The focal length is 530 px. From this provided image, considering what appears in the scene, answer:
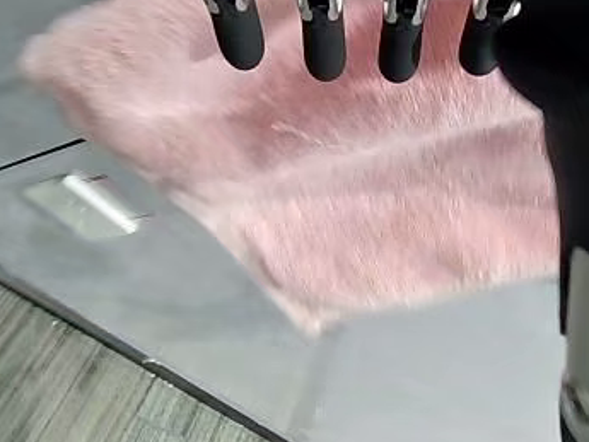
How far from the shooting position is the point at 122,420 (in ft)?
3.227

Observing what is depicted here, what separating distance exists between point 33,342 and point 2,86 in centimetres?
53.2

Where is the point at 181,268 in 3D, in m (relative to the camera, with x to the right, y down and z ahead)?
(-0.122, 0.053, 0.641)

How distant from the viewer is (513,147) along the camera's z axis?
0.738ft

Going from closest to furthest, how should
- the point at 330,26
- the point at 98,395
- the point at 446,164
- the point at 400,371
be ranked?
the point at 330,26
the point at 446,164
the point at 400,371
the point at 98,395

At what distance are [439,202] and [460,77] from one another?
0.315ft

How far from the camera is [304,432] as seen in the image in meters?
1.057

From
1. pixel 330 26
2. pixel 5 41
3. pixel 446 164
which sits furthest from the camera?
pixel 5 41

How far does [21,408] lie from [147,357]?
18.9 cm

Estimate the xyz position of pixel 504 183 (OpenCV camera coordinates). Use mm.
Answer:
(103, -18, 250)

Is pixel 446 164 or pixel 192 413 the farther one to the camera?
pixel 192 413

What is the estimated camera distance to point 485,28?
0.135 meters

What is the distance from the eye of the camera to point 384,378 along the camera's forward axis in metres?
0.685

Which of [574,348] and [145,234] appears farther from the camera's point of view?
[145,234]

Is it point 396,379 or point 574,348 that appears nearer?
point 574,348

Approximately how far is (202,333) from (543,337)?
484 mm

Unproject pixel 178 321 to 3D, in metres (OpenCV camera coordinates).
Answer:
(-0.154, 0.137, 0.792)

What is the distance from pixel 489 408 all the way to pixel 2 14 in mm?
619

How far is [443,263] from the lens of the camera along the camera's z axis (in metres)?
0.313

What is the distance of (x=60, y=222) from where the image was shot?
64.7 cm

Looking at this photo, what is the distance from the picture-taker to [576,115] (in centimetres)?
6.3

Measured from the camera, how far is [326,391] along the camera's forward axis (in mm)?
816

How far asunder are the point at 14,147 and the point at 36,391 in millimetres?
484
